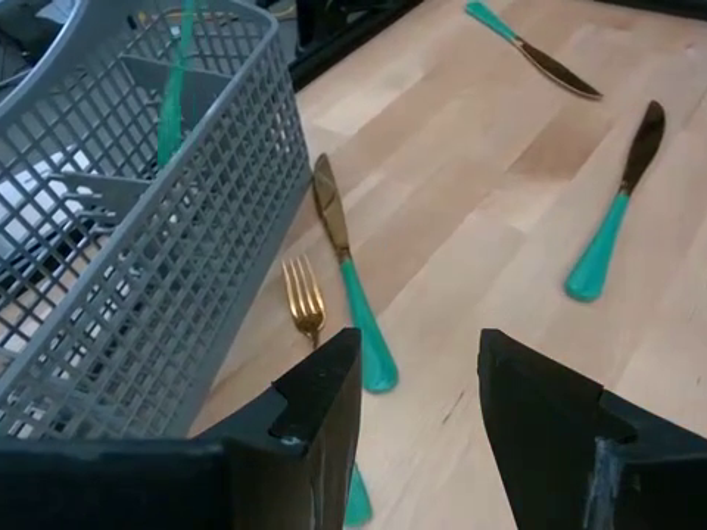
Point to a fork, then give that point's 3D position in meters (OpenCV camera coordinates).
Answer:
[304, 302], at (-0.034, 0.026, 0.330)

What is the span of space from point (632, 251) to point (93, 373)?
32.9cm

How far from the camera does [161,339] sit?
0.253 m

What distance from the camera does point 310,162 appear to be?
0.426m

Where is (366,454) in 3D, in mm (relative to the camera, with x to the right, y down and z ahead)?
(7, 104, 261)

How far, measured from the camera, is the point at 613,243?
32.3cm

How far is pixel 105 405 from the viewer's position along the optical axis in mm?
218

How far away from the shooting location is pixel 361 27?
0.550 m

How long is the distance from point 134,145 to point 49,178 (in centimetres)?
6.7

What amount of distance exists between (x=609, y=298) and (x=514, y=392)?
258 millimetres

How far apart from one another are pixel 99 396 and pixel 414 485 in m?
0.160

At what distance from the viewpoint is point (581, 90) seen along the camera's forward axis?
438mm

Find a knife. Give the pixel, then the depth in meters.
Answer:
(345, 258), 0.348 meters

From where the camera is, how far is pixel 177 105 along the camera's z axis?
1.088 ft

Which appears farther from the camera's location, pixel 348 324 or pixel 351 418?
pixel 348 324

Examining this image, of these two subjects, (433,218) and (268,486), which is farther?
(433,218)

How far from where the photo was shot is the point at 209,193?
268 mm

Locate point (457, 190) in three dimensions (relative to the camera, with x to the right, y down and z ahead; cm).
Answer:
(8.3, -5.9, 37.9)

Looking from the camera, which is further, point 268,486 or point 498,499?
point 498,499
